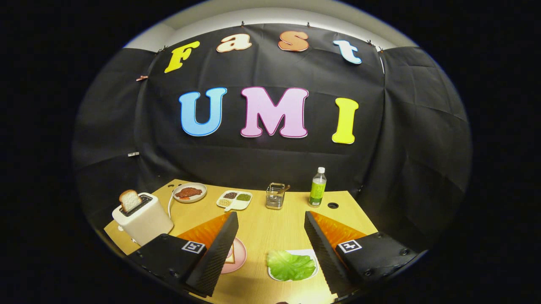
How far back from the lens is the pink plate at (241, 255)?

30.5 centimeters

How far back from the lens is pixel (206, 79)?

63.9 centimeters

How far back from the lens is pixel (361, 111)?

70.5 centimeters

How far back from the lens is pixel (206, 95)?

67.0 centimeters

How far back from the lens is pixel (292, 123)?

72.5 centimeters

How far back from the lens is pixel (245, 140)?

75.3 centimeters

